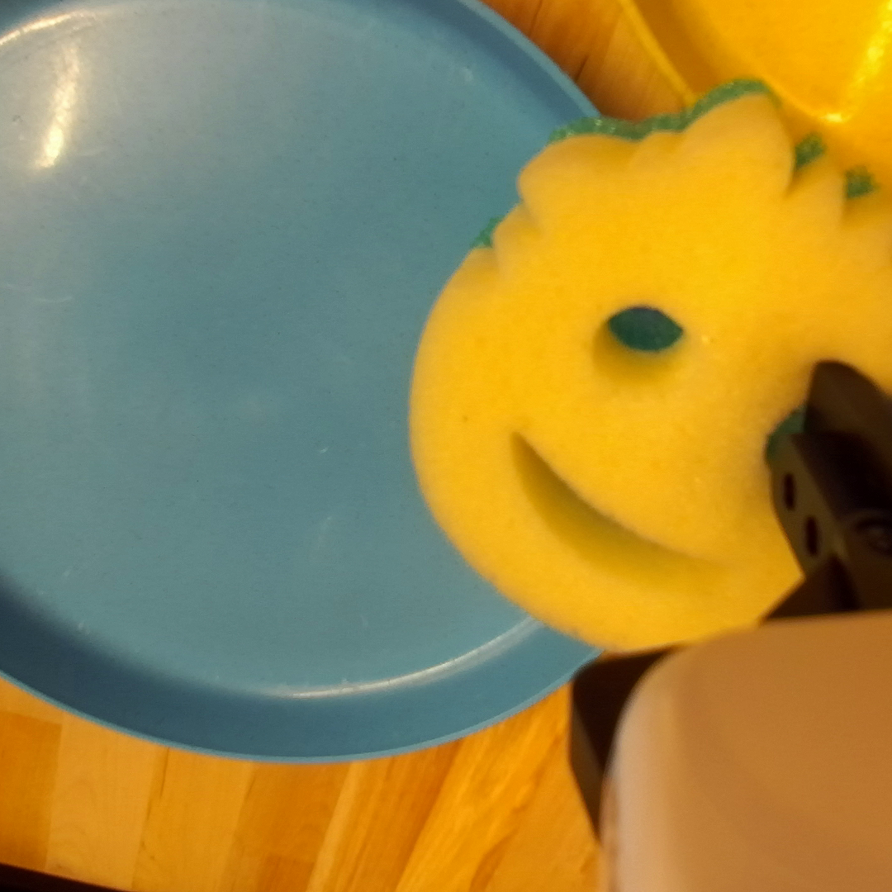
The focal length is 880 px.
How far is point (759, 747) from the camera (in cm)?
6.8
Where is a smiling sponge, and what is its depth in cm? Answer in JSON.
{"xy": [695, 264], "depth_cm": 13.8}
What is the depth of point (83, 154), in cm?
22.2
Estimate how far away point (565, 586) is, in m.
0.166
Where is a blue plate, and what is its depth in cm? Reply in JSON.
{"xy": [116, 211], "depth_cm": 22.8}
